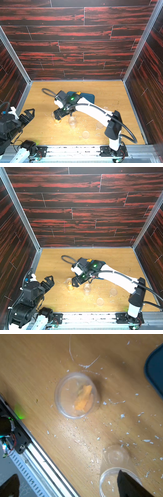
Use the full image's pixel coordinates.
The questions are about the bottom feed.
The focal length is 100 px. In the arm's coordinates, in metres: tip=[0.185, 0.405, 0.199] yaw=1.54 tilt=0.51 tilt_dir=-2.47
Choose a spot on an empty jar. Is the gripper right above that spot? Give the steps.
Empty jar: pixel (109, 482)
Spot straight below the gripper: (93, 434)
Gap right in the picture ≈ 0.039 m
Gap up in the picture ≈ -0.045 m
Picture right, in the arm's axes = (cos(yaw), sin(yaw)) = (cos(1.54), sin(1.54)) = (0.031, 1.000)
Picture up, in the arm's axes = (-sin(yaw), cos(yaw)) = (-1.000, 0.031)
Move = gap right × picture right + gap up × picture up = 0.039 × (0.031, 1.000) + (-0.045) × (-1.000, 0.031) = (0.046, 0.038) m
Goal = tip + move = (0.185, 0.405) + (0.046, 0.038) = (0.231, 0.443) m
Distance to move = √(0.046² + 0.038²) = 0.060 m
Lined up (within 0.02 m)? 0.060 ≥ 0.02, so no
